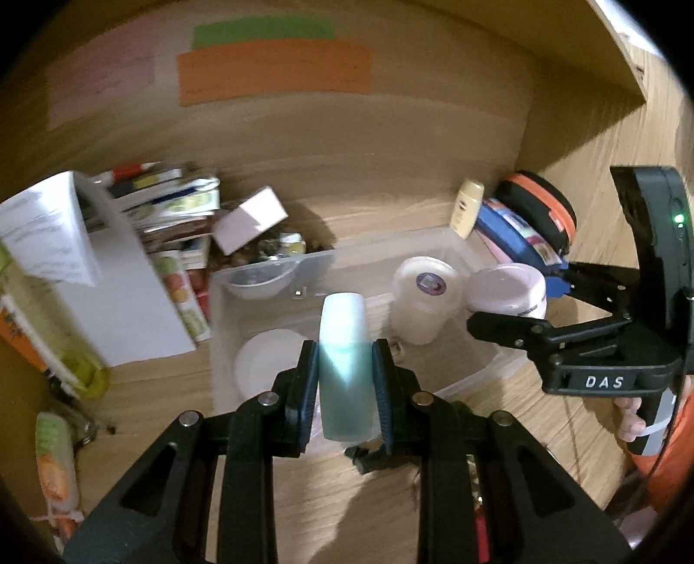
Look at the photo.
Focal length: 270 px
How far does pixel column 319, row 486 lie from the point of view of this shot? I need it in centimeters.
About 15.8 centimeters.
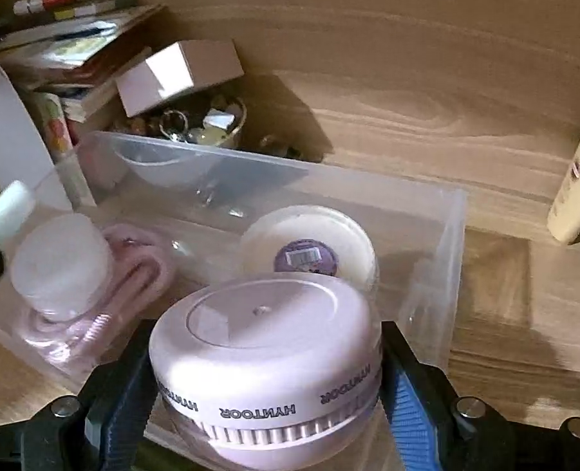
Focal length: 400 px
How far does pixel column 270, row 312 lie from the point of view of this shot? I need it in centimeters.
About 9.8 centimeters.
